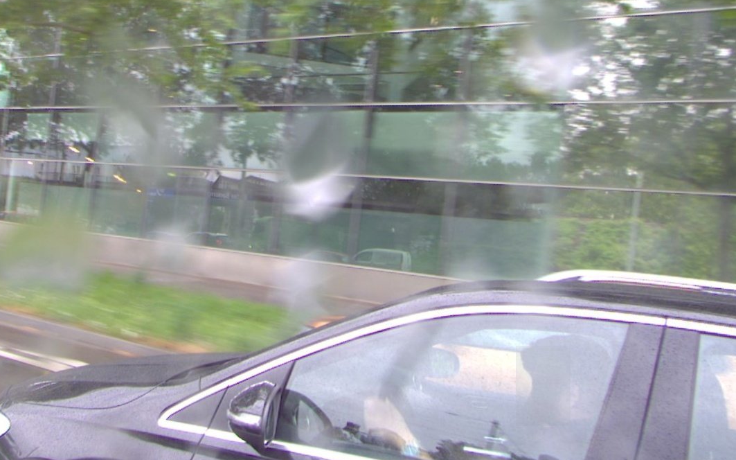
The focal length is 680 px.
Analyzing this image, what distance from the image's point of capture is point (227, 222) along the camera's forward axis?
7573cm

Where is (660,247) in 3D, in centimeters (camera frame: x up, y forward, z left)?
(-41, 1674, -644)

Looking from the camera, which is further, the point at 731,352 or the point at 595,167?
the point at 595,167

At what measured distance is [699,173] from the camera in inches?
652

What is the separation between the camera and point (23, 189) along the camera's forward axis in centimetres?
4237

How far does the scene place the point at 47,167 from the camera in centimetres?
2469

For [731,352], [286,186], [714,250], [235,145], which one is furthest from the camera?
[235,145]

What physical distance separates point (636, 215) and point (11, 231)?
21.7m

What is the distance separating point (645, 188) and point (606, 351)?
52.7 feet

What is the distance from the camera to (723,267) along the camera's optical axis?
16.3 meters

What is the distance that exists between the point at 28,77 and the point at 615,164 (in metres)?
15.4

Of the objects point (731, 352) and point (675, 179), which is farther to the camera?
point (675, 179)

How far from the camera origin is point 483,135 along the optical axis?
30956mm

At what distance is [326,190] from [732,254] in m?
17.2

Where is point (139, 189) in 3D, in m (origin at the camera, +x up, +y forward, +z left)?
(2.04, 34.26, 11.93)

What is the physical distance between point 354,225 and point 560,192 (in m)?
5.41

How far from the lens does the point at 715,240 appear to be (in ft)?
53.7

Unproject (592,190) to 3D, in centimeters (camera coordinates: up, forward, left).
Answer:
(89, 1738, -517)

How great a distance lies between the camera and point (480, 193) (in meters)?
27.8

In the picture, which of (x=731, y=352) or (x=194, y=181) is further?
(x=194, y=181)

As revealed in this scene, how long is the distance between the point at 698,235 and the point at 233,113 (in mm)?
16128

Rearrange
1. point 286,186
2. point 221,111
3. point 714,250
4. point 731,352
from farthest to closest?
point 221,111
point 286,186
point 714,250
point 731,352

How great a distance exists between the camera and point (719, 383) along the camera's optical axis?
1.66 metres
